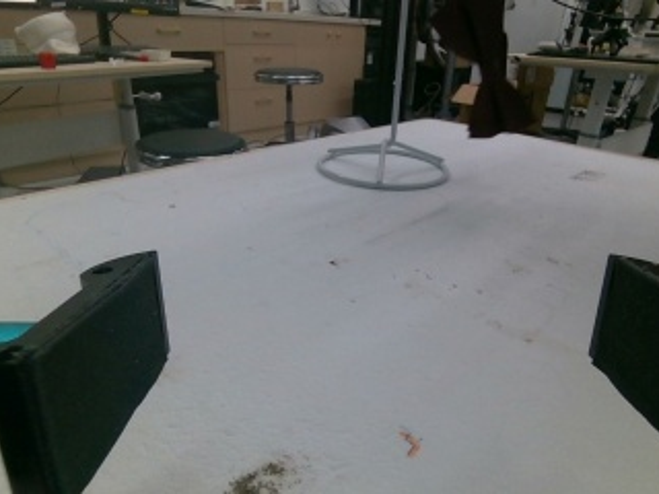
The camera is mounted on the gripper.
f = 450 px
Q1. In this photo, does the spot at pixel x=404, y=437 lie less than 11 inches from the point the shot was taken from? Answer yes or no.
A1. Yes.

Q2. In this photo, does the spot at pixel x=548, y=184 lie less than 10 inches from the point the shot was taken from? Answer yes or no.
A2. No.

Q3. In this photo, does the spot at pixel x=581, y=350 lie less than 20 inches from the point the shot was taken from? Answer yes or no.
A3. Yes.

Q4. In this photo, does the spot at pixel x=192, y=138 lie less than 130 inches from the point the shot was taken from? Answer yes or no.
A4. Yes.

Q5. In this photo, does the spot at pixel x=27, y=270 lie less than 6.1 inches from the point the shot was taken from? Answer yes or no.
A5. No.

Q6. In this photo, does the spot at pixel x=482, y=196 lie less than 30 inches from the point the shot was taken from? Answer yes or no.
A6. Yes.

